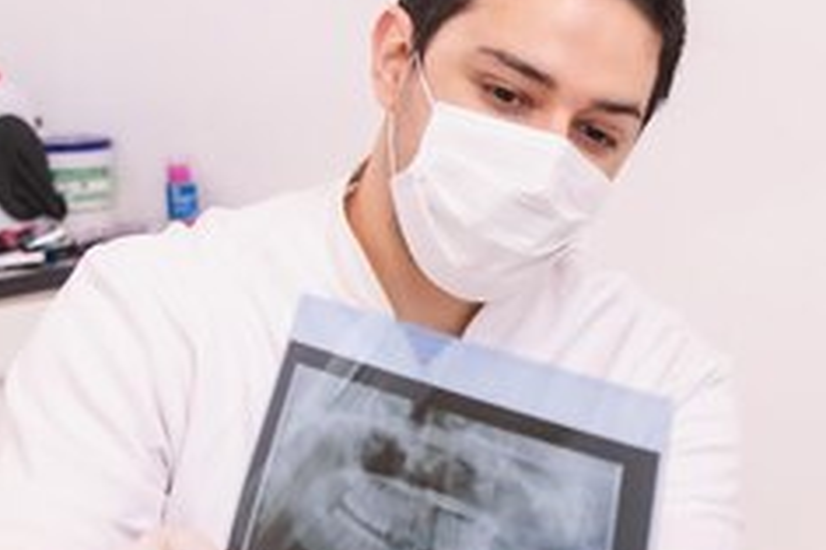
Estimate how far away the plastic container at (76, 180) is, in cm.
311.1
